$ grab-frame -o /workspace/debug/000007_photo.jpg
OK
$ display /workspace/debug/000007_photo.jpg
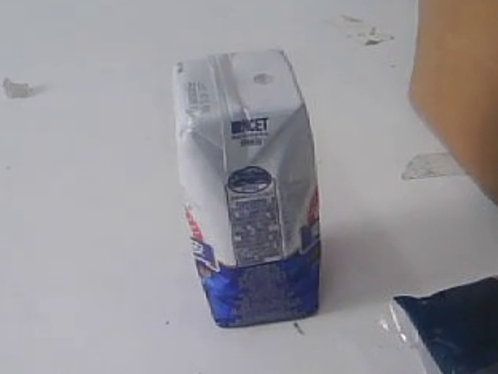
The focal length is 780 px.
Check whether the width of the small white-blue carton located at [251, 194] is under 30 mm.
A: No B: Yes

A

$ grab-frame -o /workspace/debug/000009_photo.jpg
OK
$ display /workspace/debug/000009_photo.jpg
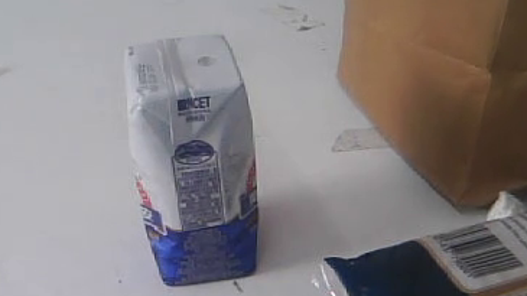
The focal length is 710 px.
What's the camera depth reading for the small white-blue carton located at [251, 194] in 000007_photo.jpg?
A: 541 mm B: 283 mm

B

